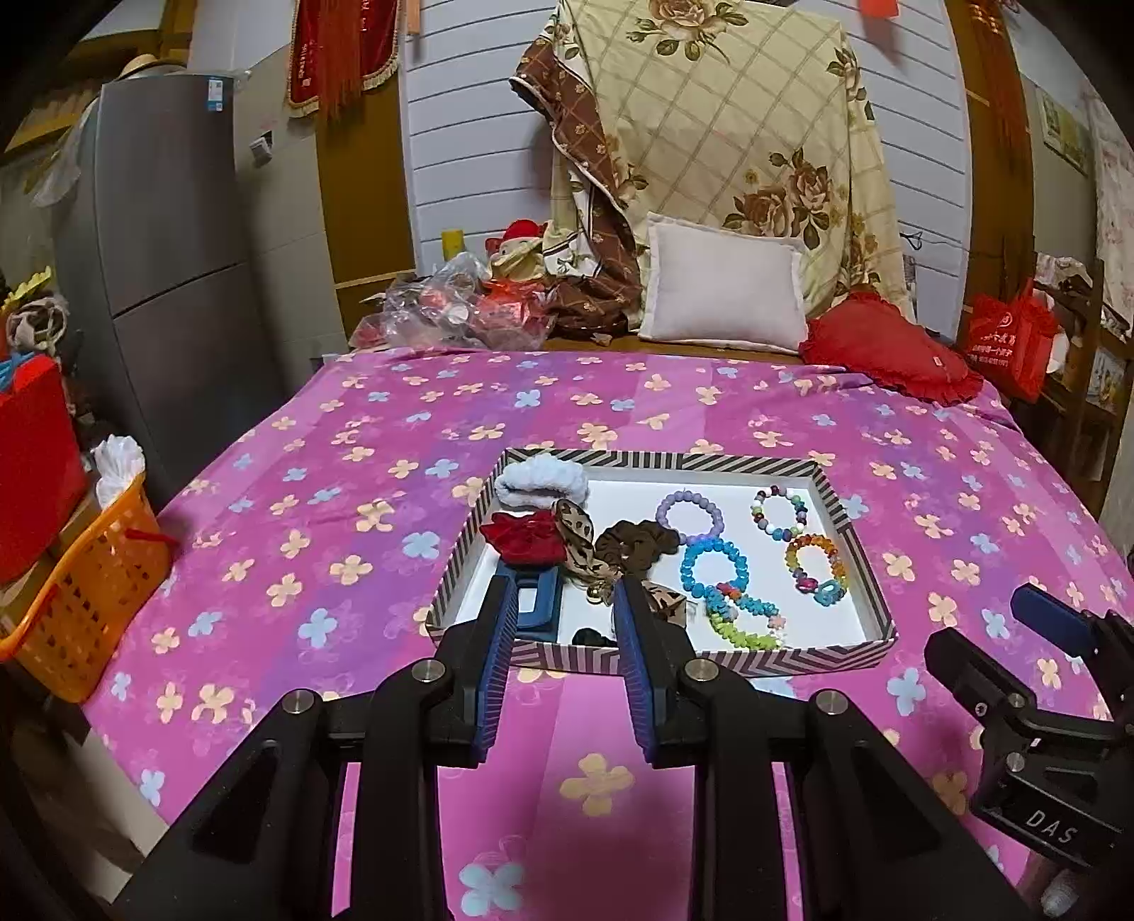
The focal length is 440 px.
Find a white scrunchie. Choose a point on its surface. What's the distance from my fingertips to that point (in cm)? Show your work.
Where the fingertips would meet: pixel (567, 590), depth ≈ 13.1 cm
White scrunchie: pixel (543, 480), depth ≈ 39.5 cm
Forward = object depth - fingertip depth = 39.5 - 13.1 = 26.4 cm
Right of the fingertips ≈ -2.2 cm
Down from the fingertips ≈ -3.1 cm
Straight-line distance = √(forward² + right² + down²) = √(26.4² + (-2.2)² + (-3.1)²) = 26.7 cm
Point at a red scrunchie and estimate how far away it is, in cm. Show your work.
Location: (521, 535)
Edges: (486, 541), (562, 538)
Apparent size = √((562 - 486)² + (541 - 538)²) = 76 px
Real size ≈ 5.7 cm
Distance = focal length · real size / apparent size = 440 · 5.7 / 76 = 33.0 cm
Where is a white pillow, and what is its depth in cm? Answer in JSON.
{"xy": [723, 287], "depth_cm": 90.6}
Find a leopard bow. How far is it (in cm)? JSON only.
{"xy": [578, 542], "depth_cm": 32.9}
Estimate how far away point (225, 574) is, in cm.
35.3
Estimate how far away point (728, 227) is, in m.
0.960
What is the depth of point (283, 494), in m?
0.471
